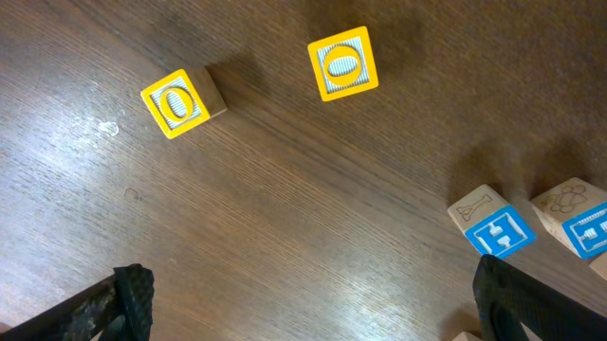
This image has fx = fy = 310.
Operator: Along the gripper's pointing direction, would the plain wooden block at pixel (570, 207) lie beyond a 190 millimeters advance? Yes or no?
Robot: No
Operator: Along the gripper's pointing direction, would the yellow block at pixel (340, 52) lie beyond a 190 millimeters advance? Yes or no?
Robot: No
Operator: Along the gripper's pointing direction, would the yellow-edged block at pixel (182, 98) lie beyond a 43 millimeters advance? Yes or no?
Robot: Yes
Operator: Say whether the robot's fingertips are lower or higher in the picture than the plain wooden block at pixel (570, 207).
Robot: Lower
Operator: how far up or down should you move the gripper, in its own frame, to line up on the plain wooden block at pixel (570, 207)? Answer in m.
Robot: down 0.025
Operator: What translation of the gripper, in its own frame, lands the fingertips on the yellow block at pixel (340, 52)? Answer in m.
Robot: right 0.019, up 0.058 and forward 0.093
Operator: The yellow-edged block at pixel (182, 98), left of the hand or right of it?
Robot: left
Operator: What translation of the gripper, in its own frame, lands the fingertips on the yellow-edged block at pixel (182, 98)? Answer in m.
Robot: left 0.066, up 0.033 and forward 0.098
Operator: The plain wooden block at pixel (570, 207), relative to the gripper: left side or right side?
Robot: right
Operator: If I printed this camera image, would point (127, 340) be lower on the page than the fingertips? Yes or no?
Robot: Yes
